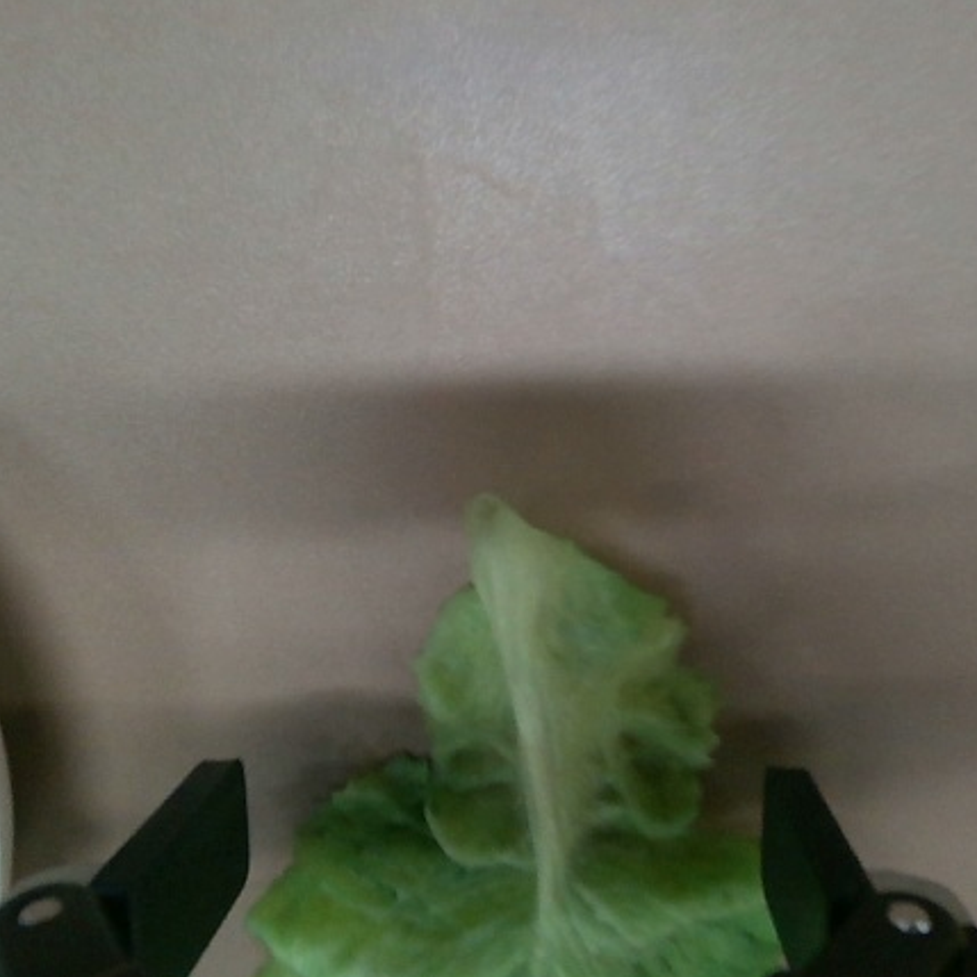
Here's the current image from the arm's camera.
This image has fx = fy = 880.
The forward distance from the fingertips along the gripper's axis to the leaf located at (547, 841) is 7 mm.
